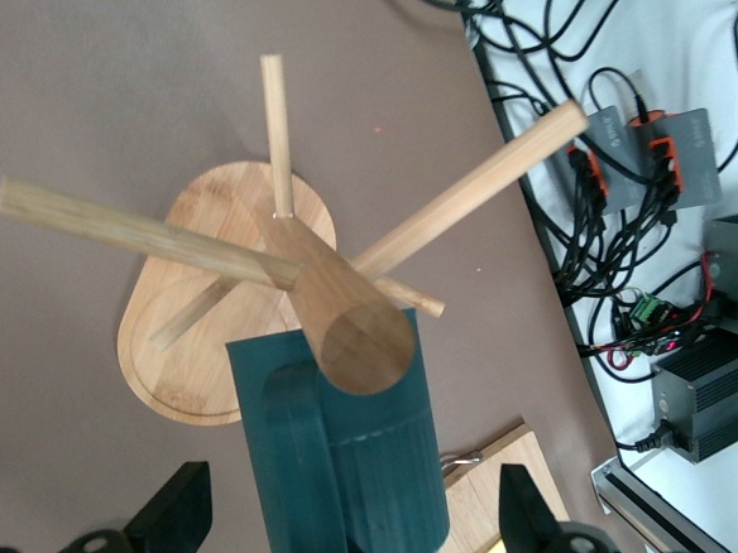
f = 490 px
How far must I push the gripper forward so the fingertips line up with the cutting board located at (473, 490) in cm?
33.5 centimetres

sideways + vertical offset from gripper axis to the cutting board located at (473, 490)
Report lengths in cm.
Right: 10.2 centimetres; down: 16.0 centimetres

